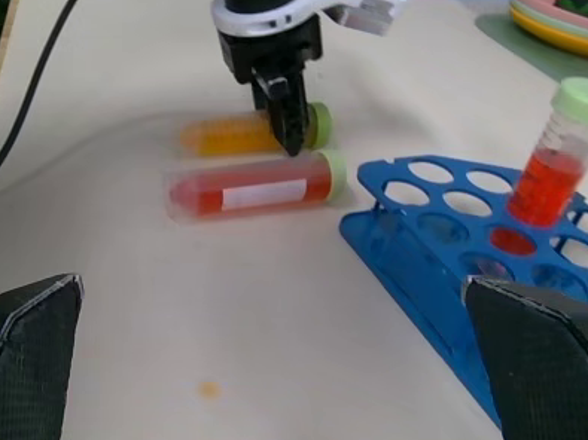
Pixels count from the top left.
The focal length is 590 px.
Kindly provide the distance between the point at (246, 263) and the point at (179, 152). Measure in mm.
Around 120mm
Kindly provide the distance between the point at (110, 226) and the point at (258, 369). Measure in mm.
Around 127mm
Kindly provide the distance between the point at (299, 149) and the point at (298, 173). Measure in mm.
Around 62mm
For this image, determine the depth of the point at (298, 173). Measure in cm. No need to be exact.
Around 37cm
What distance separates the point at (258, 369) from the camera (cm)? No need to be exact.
Around 27cm
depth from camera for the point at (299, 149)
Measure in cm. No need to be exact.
Around 43cm
